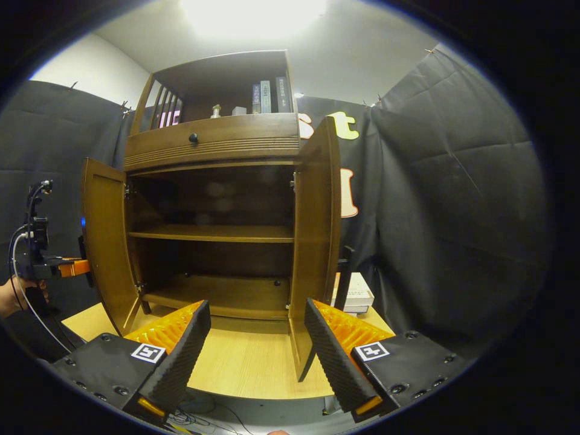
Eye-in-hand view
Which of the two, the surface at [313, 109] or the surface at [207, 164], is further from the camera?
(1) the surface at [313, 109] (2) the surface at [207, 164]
(1) the surface at [313, 109]

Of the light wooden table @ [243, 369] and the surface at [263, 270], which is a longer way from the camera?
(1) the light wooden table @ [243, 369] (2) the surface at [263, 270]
(2) the surface at [263, 270]

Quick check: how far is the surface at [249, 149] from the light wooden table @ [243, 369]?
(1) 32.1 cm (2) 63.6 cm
(2) 63.6 cm

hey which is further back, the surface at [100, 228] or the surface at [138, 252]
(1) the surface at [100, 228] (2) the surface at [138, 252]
(2) the surface at [138, 252]

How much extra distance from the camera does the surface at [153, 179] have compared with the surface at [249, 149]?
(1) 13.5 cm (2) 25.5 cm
(1) 13.5 cm

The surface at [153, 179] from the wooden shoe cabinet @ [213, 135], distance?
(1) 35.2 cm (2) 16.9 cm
(1) 35.2 cm

